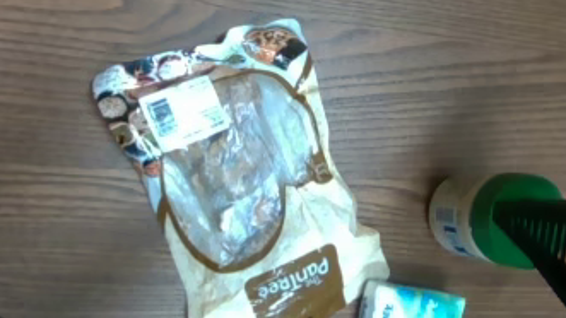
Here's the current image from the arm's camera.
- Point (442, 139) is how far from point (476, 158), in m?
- ~0.035 m
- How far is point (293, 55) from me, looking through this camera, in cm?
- ~40.0 cm
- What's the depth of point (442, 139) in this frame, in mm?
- ~451 mm
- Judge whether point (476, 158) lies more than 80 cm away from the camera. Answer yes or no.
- no
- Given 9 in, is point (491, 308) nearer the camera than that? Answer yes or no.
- no
